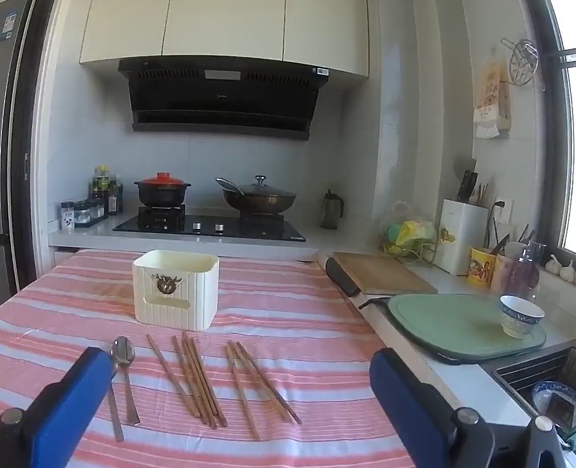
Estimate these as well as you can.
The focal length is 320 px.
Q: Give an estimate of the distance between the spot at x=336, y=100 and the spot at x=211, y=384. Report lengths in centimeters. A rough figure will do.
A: About 157 centimeters apart.
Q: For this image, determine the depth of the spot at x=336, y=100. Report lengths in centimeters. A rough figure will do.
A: Depth: 161 centimeters.
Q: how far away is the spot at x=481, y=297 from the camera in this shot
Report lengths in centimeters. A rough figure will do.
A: Roughly 75 centimeters.
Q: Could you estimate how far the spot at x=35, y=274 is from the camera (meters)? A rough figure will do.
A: It's roughly 0.89 meters from the lens.
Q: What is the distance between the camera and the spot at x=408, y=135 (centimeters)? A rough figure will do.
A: Close to 120 centimeters.
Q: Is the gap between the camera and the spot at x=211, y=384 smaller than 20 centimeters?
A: No.
